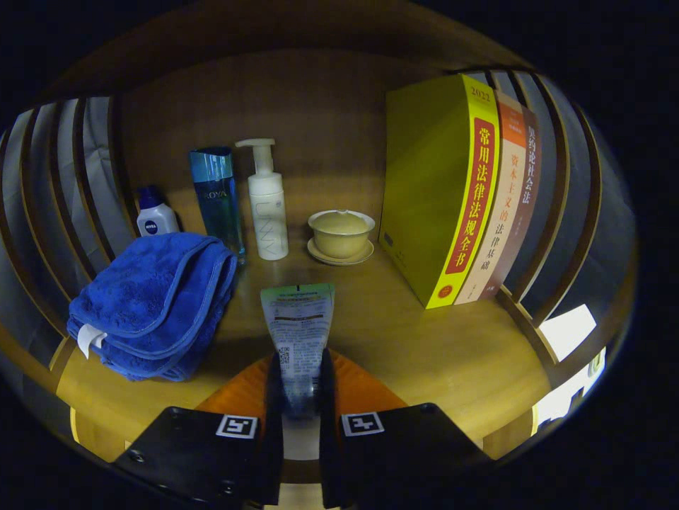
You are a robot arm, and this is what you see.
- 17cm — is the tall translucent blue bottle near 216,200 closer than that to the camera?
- no
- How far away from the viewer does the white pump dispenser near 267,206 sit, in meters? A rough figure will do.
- approx. 0.28m
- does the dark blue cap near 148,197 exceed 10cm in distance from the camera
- yes
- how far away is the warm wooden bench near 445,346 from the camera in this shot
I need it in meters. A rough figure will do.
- approx. 0.20m
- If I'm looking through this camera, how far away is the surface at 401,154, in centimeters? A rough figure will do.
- approx. 26cm
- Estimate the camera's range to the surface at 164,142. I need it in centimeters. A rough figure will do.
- approx. 23cm
